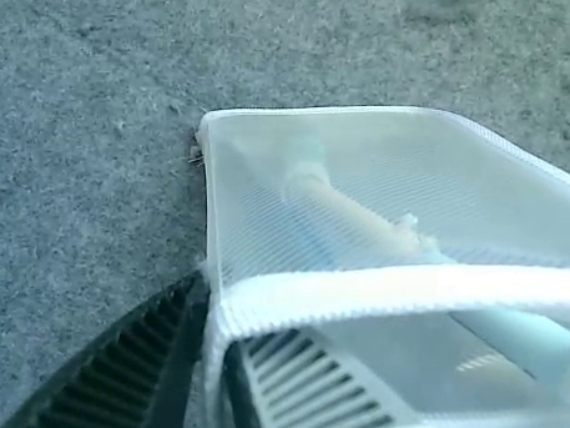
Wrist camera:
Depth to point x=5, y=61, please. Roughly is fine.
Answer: Looks like 27 cm.
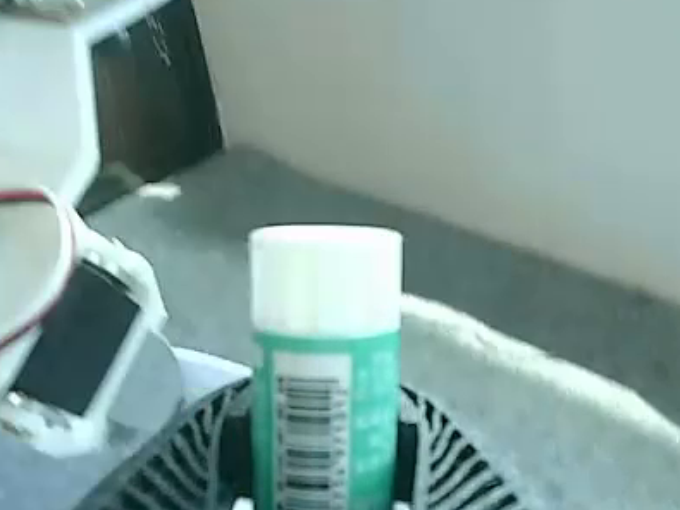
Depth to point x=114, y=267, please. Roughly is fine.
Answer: Looks like 18 cm.
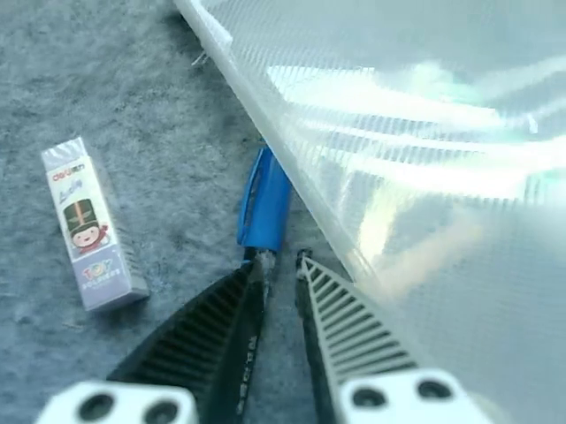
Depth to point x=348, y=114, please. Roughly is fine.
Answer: Looks like 15 cm.
